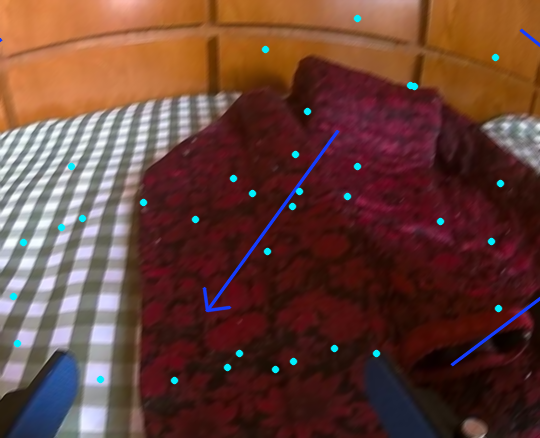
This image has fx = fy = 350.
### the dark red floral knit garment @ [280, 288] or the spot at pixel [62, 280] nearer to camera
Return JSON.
{"result": "dark red floral knit garment @ [280, 288]"}

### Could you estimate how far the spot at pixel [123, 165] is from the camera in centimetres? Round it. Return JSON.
{"result_cm": 36}

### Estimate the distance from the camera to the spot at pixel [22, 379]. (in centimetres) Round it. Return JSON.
{"result_cm": 15}

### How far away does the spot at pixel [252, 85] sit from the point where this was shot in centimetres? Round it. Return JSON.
{"result_cm": 55}

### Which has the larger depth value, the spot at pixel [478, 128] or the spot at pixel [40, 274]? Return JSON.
{"result": "spot at pixel [478, 128]"}

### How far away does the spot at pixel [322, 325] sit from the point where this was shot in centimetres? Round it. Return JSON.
{"result_cm": 15}

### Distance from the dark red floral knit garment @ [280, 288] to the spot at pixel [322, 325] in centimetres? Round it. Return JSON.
{"result_cm": 3}

